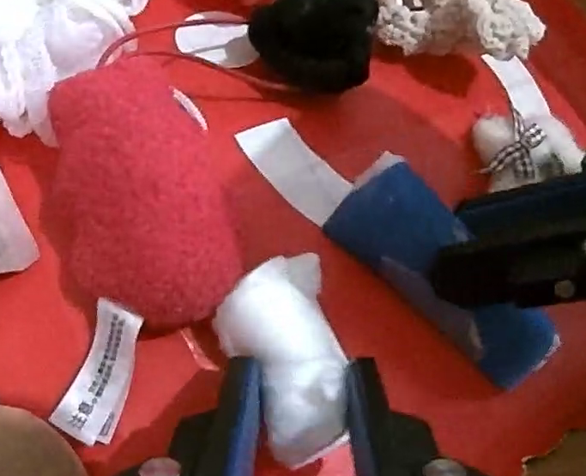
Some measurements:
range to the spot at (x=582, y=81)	20.4 cm
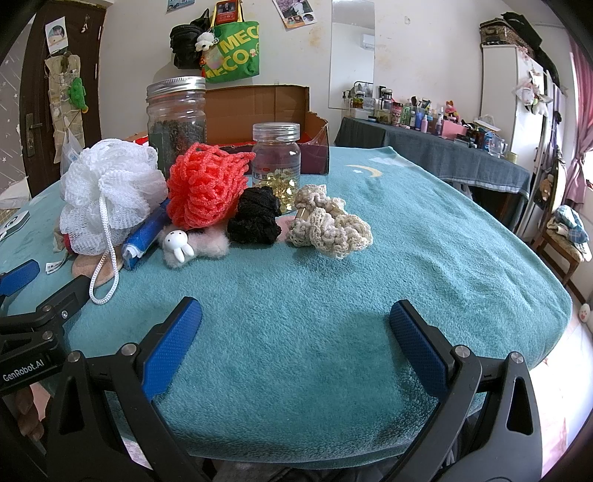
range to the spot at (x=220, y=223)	15.3 cm
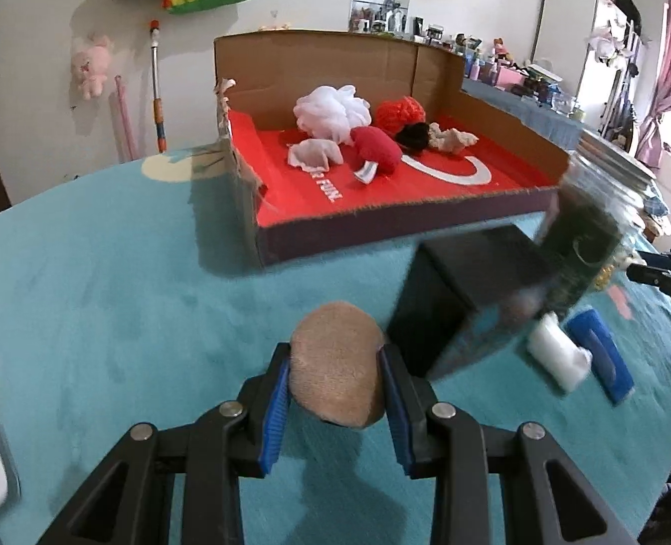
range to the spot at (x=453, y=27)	113.6 cm
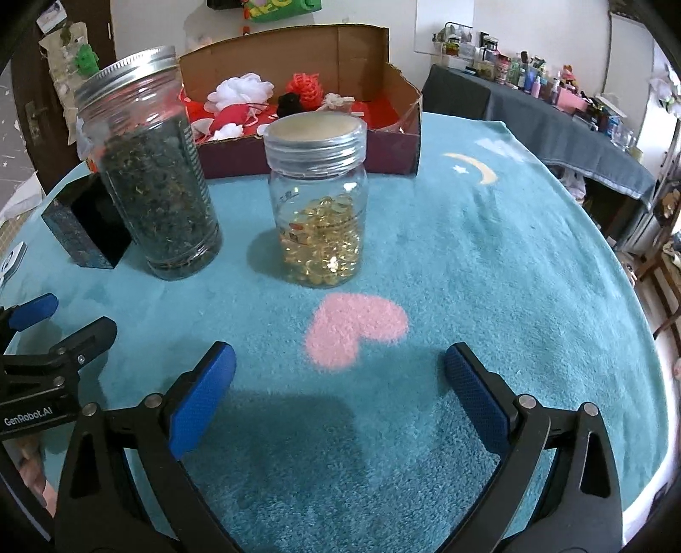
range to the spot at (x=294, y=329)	12.1 cm
